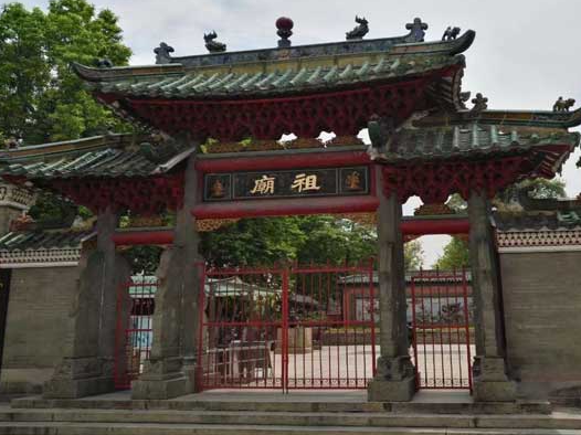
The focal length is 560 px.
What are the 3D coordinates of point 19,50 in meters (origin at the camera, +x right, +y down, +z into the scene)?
(-8.93, -5.52, 18.44)

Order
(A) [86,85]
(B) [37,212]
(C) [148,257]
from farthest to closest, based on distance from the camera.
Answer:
1. (C) [148,257]
2. (B) [37,212]
3. (A) [86,85]

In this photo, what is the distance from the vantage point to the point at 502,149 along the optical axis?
843cm

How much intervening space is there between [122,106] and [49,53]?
9596 millimetres

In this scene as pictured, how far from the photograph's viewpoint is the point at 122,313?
1121 cm

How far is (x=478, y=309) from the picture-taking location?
29.1 ft

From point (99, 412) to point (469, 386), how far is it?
20.3 feet

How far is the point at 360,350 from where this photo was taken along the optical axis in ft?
97.7

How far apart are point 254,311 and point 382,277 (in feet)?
10.1

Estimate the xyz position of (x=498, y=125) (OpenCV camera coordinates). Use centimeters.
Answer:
(387, -171, 1019)

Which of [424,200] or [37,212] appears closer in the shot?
[424,200]

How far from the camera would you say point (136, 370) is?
11787 millimetres

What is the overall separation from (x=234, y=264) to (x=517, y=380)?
13696mm

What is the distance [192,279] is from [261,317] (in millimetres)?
1563

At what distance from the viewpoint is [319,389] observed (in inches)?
404

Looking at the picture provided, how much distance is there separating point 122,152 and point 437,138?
250 inches

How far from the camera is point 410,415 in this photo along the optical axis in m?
8.14

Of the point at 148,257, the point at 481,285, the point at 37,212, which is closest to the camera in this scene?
the point at 481,285

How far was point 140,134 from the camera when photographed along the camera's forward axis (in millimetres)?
11874

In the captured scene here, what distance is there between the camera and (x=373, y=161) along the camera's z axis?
30.3 ft

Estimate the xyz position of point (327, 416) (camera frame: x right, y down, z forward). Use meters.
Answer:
(0.55, 2.98, 8.35)
